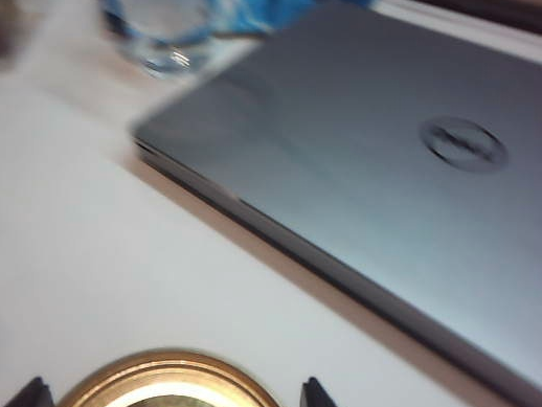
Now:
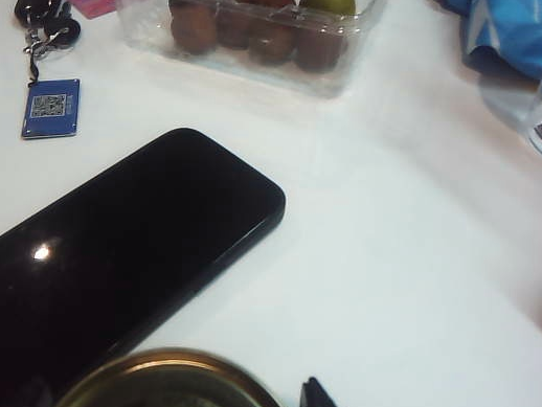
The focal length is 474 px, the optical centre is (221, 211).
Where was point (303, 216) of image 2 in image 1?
out of view
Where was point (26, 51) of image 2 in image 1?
out of view
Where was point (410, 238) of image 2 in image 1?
[51, 139]
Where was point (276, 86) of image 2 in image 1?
out of view
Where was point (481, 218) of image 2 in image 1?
[99, 116]
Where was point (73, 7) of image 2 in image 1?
out of view
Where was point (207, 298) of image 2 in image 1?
out of view
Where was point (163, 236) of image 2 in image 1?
out of view
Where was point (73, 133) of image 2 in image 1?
out of view
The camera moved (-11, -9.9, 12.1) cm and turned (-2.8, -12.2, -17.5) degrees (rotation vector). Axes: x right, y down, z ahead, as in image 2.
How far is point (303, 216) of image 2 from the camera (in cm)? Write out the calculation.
Match in image 1: out of view, so can't triangulate
Depth by eye ≈ 22.7 cm
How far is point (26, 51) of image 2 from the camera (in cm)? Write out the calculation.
Match in image 1: out of view, so can't triangulate
Depth by eye ≈ 32.5 cm
